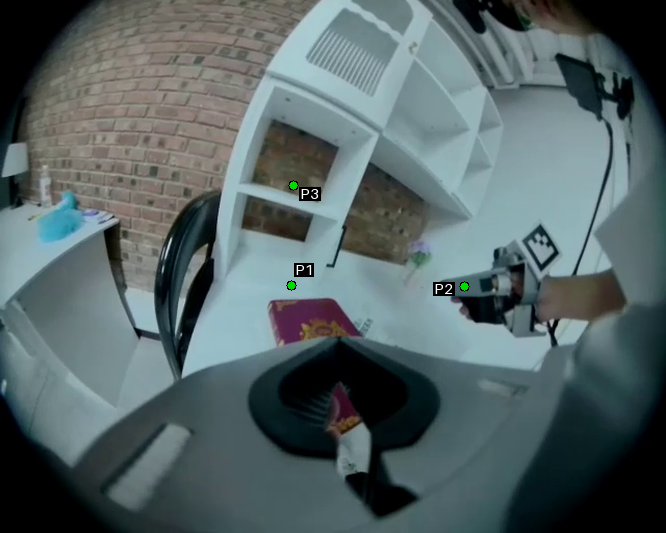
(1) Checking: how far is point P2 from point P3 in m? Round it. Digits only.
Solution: 0.64
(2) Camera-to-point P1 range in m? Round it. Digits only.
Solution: 0.48
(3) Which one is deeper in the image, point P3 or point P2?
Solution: point P3
